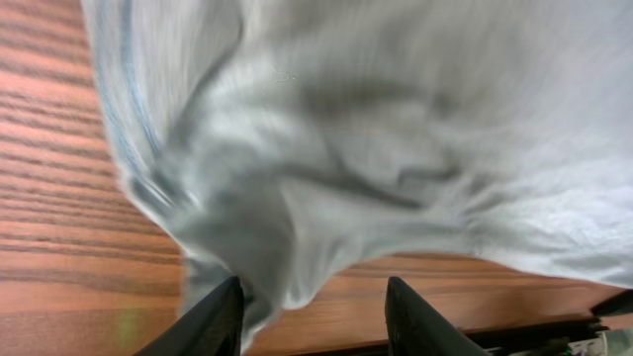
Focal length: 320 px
1. Camera-to-point at (144, 74) range?
102 millimeters
2. Depth to the point at (348, 60), please.
116 millimeters
3. I need to know which is nearer the camera, the point at (403, 167) or the point at (107, 205).
the point at (107, 205)
4. So how far away from us is the point at (306, 341) in this picture?
259 millimeters
5. Could you tell me how far apart the point at (403, 167) and the point at (144, 74) really are?
115 millimeters
